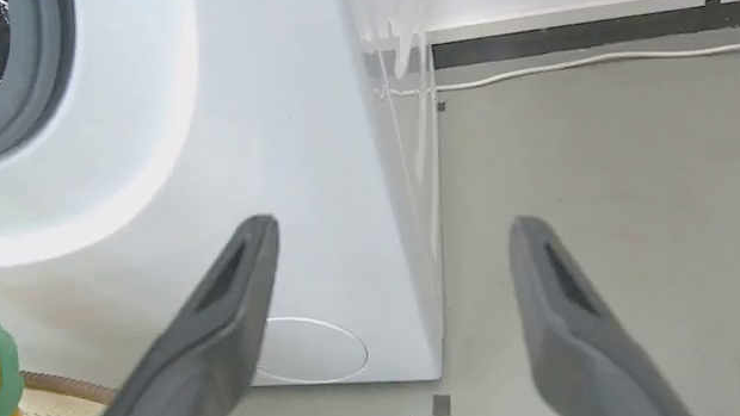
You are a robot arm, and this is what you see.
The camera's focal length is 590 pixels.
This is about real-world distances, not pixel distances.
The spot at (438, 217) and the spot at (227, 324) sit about 23.3 inches from each other.
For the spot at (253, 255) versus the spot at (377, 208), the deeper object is the spot at (377, 208).
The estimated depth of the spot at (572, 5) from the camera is 32.3 inches.
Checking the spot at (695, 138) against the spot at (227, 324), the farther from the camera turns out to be the spot at (695, 138).
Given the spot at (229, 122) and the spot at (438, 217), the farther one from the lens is the spot at (438, 217).
